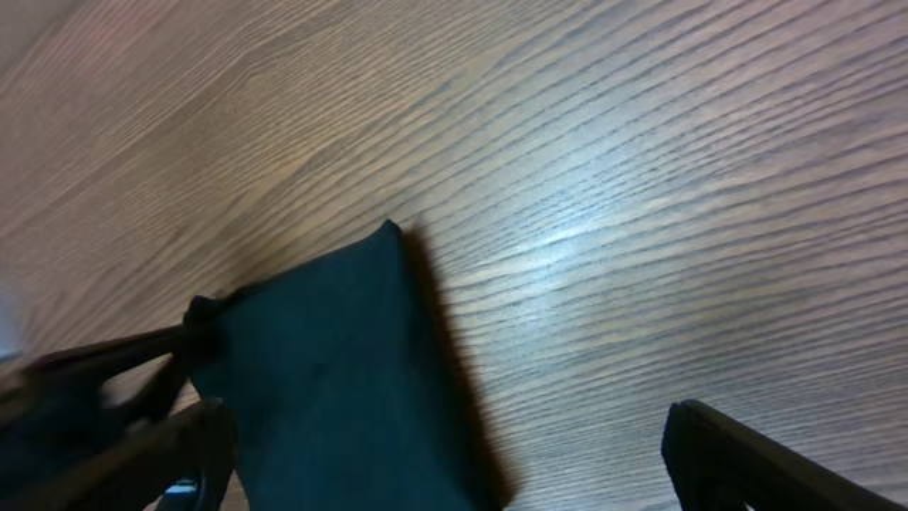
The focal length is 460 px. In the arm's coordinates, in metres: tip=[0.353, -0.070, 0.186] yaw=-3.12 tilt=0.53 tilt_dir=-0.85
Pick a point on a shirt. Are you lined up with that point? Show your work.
Shirt: at (341, 371)
Where the gripper would land: (565, 301)
Error right in the image: about -0.140 m
Error up in the image: about -0.050 m
Image right, in the arm's axes = (cos(yaw), sin(yaw)) = (cos(-3.12), sin(-3.12)) = (-1.000, -0.022)
Image up, in the arm's axes = (-sin(yaw), cos(yaw)) = (0.022, -1.000)
Move = error right * image right + error up * image up = -0.140 * (-1.000, -0.022) + (-0.050) * (0.022, -1.000) = (0.139, 0.053) m
New position = tip + move = (0.353, -0.070) + (0.139, 0.053) = (0.492, -0.017) m
Distance to move = sqrt(0.139^2 + 0.053^2) = 0.149 m
Lined up (within 0.02 m)? 0.149 >= 0.02, so no
